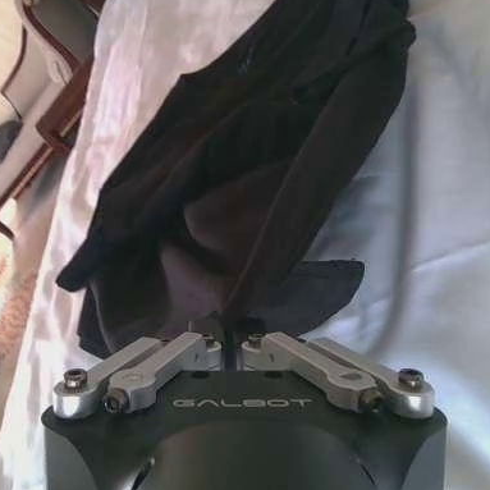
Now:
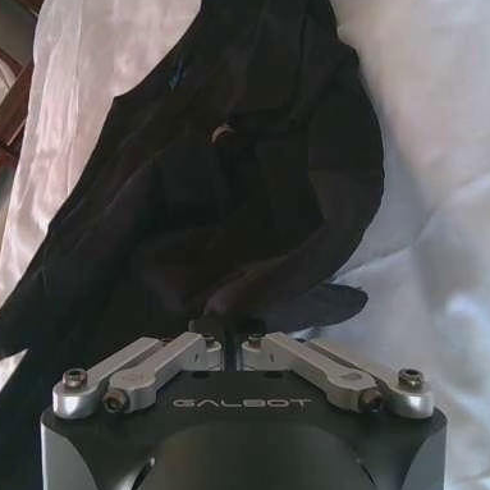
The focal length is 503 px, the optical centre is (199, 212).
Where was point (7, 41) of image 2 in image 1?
[66, 37]
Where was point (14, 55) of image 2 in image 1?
[73, 51]
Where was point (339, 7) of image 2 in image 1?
out of view
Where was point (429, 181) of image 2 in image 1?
out of view
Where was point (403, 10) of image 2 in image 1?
out of view
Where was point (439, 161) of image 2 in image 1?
out of view
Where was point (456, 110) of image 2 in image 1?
out of view
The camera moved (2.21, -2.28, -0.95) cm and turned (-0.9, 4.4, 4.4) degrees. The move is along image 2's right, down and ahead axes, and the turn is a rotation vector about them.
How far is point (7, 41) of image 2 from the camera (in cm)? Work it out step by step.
Same point in image 1: (66, 37)
Lens distortion: small
With the camera's turn undone = (66, 37) rotated by (0.9, -4.4, -4.4) degrees = (9, 36)
Parallax in y = 36 - 41 = -5 px, too small to triangulate
Estimated depth ≈ 295.5 cm
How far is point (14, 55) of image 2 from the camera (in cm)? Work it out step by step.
Same point in image 1: (73, 51)
Lens distortion: small
With the camera's turn undone = (73, 51) rotated by (0.9, -4.4, -4.4) degrees = (18, 50)
Parallax in y = 50 - 55 = -5 px, too small to triangulate
Estimated depth ≈ 295.7 cm
